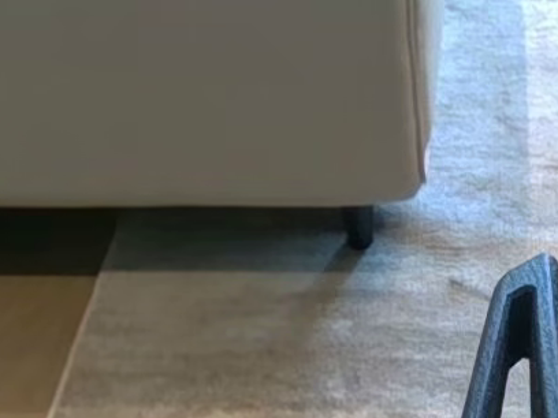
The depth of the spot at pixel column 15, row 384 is 114 centimeters.
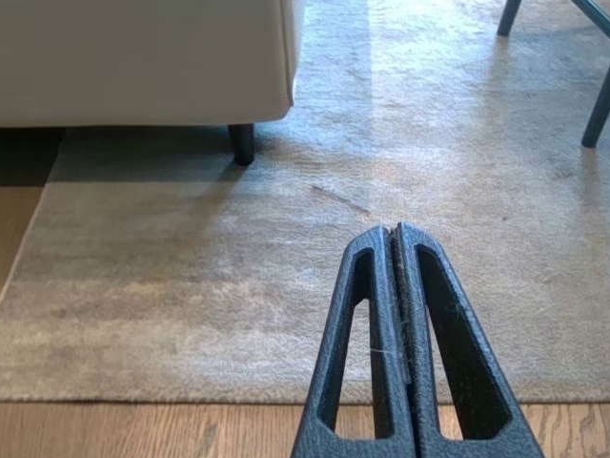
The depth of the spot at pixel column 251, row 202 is 103 centimeters.
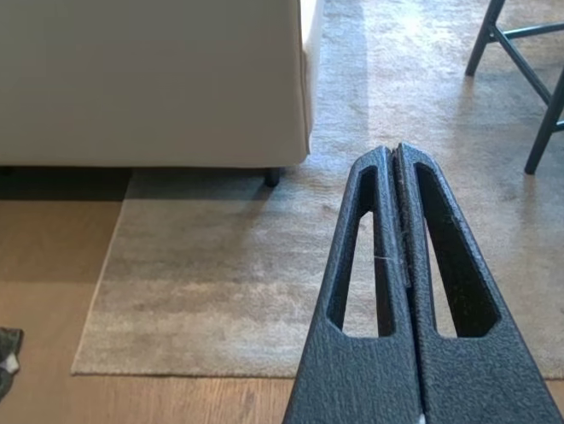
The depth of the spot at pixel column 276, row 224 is 123 centimeters.
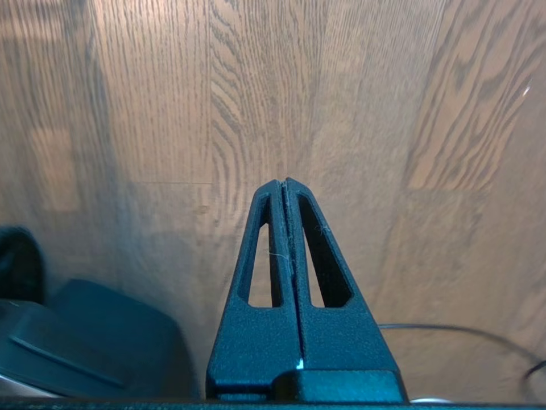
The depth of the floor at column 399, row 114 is 44 centimeters.
